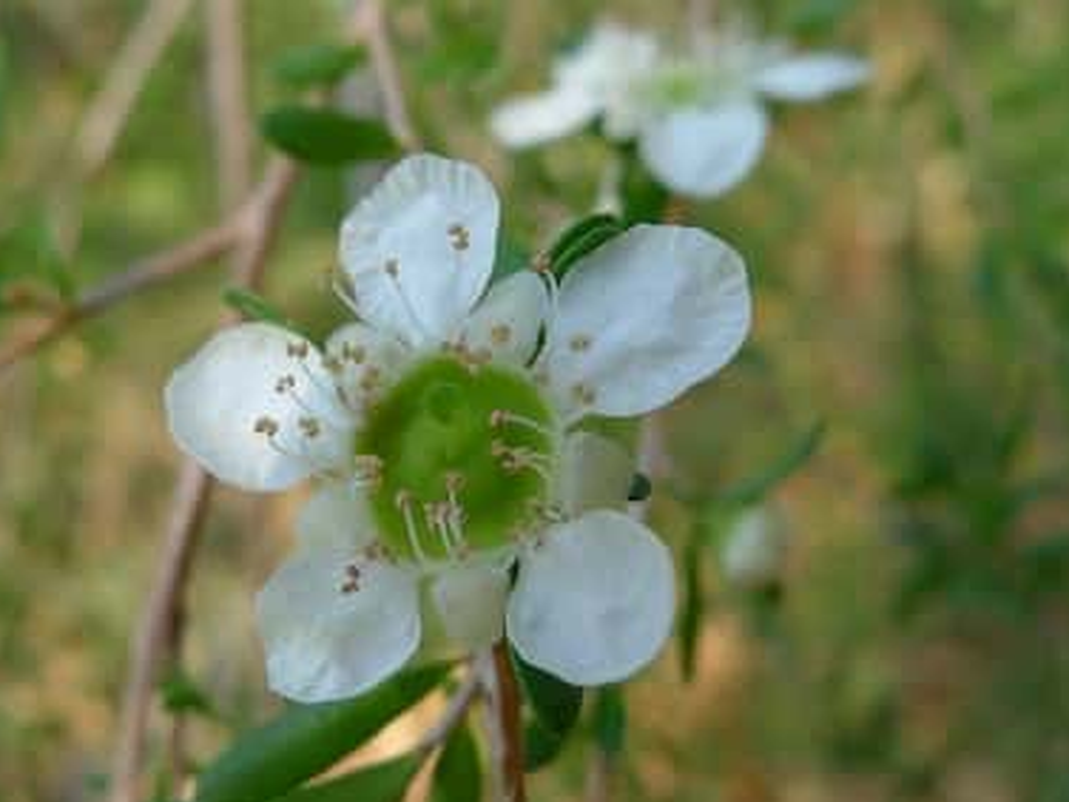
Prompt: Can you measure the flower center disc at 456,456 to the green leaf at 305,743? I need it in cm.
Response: 0.9 cm.

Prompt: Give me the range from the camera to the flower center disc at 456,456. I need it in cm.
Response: 6.2 cm.

